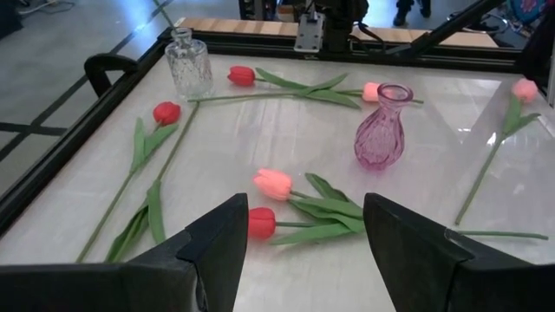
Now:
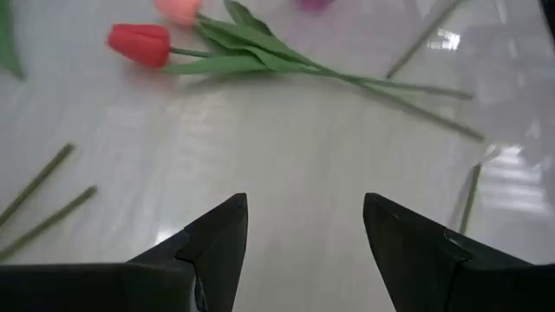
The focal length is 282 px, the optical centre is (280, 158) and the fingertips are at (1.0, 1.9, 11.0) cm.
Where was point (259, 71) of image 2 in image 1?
[345, 234]
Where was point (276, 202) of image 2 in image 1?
out of view
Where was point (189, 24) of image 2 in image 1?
[285, 199]
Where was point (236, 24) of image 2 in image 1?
[322, 198]
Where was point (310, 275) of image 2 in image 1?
out of view
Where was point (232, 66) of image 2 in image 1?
[325, 234]
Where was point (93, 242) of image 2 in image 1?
out of view
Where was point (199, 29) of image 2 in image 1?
[293, 203]
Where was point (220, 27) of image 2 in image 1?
[311, 203]
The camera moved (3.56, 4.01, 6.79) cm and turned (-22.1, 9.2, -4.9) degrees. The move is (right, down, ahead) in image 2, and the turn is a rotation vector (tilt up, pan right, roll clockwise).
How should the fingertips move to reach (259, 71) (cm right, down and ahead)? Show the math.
In image 1: (345, 234)
Lens distortion: small
With the camera's turn undone = (345, 234) rotated by (22.1, -9.2, 4.9) degrees = (295, 126)
Shift in y = 126 − 71 = 55 px
Pixels from centre = 126 − 158 = -32 px
Depth = (focal length × move down − pixels from centre × move ahead) / shift = (282 × 4.01 − (-32) × 6.79) / 55 = (1130.82 − (-217.28)) / 55 = 1348.1 / 55 = 24.5 cm
Right of the camera = (x − centre x) × depth / focal length = (259 − 280) × 24.5 / 282 = -1.8 cm
Down from the camera = (y − centre y) × depth / focal length = (71 − 158) × 24.5 / 282 = -7.6 cm
Offset = (right, down, depth) − fingertips = (-1.8, -7.6, 24.5) − (1.0, 1.9, 11.0) = (-2.8, -9.5, 13.5) cm
Would the fingertips close on that exact spot? no
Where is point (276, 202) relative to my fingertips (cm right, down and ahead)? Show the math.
In image 1: out of view, so can't triangulate
Estimated depth ≈ 21.5 cm
Right of the camera = (x − centre x) × depth / focal length = (276 − 280) × 21.5 / 282 = -0.3 cm
Down from the camera = (y − centre y) × depth / focal length = (202 − 158) × 21.5 / 282 = 3.4 cm
Offset = (right, down, depth) − fingertips = (-0.3, 3.4, 21.5) − (1.0, 1.9, 11.0) = (-1.3, 1.5, 10.5) cm
Would the fingertips close on that exact spot? no
